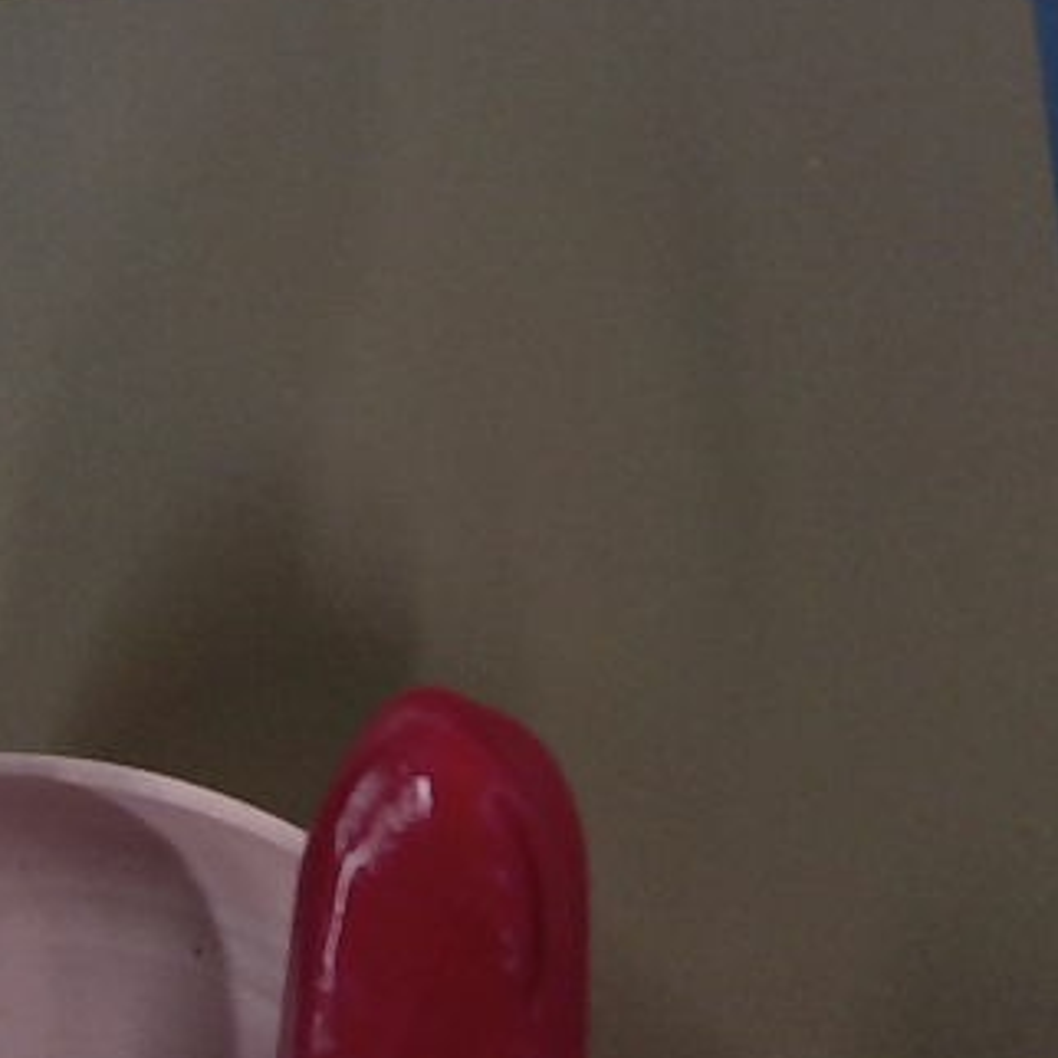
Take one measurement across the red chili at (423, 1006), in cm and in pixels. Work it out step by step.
True size ~ 3.0 cm
Endpoints: (286, 1012), (585, 1000)
Apparent size = sqrt((585 - 286)**2 + (1012 - 1000)**2) = 299 px
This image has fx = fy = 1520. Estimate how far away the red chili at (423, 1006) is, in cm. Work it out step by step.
Distance = focal length * true size / apparent size = 1520 * 3.0 / 299 = 15.3 cm
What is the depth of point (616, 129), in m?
0.231
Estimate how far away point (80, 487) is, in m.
0.245
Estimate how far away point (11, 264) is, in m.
0.256
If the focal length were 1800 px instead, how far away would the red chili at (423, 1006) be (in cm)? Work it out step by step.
Distance = focal length * true size / apparent size = 1800 * 3.0 / 299 = 18.1 cm
